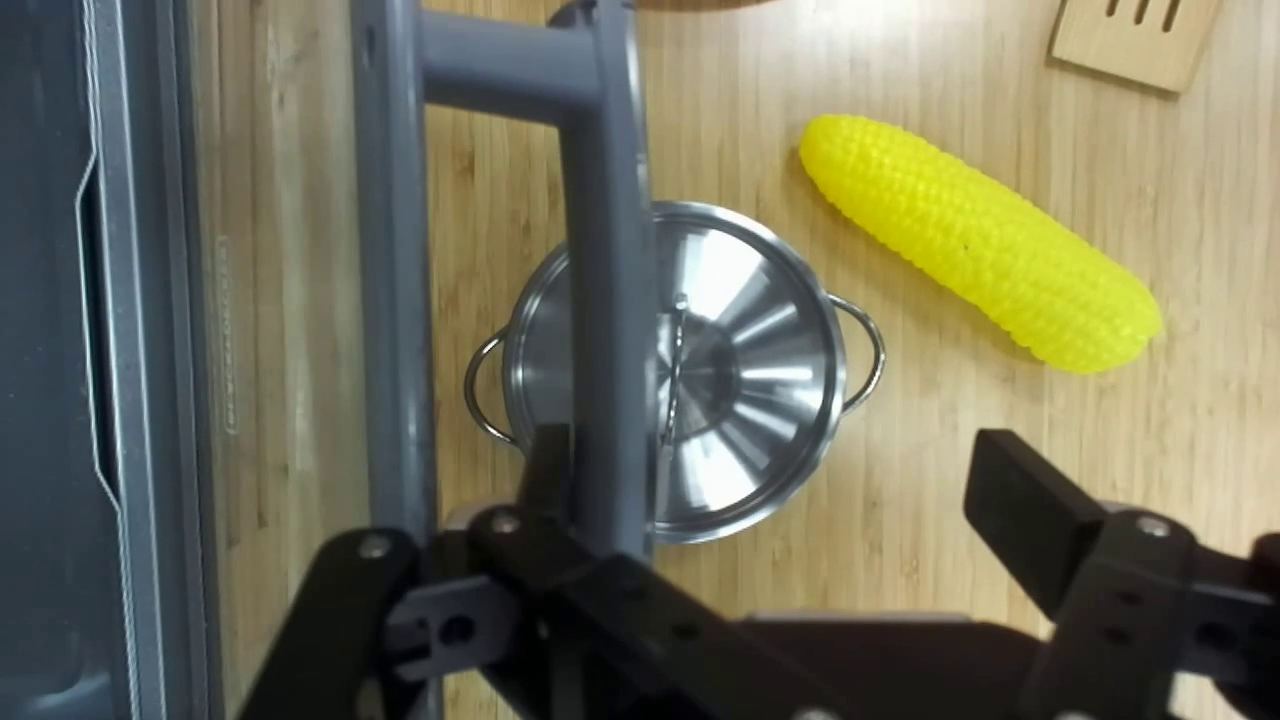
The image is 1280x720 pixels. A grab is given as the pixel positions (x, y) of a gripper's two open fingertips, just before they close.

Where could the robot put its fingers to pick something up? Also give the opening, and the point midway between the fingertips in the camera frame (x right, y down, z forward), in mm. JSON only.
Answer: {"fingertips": [[906, 298], [999, 174]], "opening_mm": 63, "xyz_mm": [130, -53, 305]}

